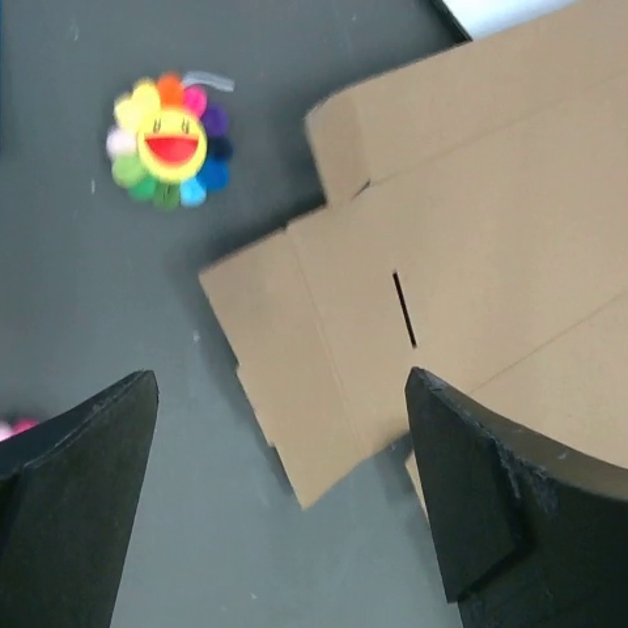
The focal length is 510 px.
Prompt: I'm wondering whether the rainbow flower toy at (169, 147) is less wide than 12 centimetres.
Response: yes

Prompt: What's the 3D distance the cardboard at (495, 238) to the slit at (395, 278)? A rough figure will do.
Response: 9 centimetres

